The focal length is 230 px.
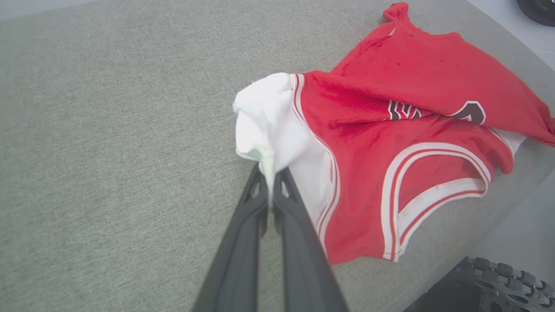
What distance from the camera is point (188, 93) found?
23.0 centimetres

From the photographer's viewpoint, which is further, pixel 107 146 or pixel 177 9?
pixel 177 9

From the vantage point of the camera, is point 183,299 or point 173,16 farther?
point 173,16

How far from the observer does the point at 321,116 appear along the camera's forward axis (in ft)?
0.72

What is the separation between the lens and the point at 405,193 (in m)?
0.22

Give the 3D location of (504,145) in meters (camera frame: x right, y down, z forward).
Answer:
(0.266, -0.013, 0.253)

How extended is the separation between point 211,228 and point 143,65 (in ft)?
0.63

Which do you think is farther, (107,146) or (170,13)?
(170,13)

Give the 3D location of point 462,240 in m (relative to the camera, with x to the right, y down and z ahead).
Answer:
(0.196, 0.090, 0.234)

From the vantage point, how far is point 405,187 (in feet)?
0.71

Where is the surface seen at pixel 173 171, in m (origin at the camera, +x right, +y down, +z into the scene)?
(-0.088, 0.013, 0.192)

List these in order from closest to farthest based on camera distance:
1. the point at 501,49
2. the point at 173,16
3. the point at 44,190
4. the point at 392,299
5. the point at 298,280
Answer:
the point at 298,280 < the point at 44,190 < the point at 392,299 < the point at 173,16 < the point at 501,49

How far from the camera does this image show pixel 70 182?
178 millimetres

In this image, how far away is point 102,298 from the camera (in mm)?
152

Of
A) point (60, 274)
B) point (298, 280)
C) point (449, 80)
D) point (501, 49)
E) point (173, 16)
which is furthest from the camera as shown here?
point (501, 49)

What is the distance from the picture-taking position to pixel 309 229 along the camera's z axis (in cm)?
6.9

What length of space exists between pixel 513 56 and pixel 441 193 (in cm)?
35.4

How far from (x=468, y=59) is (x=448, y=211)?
0.20 metres

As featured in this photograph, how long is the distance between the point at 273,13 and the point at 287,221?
0.33 m

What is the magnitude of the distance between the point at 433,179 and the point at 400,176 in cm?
4.4

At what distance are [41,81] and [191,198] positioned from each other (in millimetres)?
205

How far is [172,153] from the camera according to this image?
0.20 meters

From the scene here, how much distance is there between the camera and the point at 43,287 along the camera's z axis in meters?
0.15
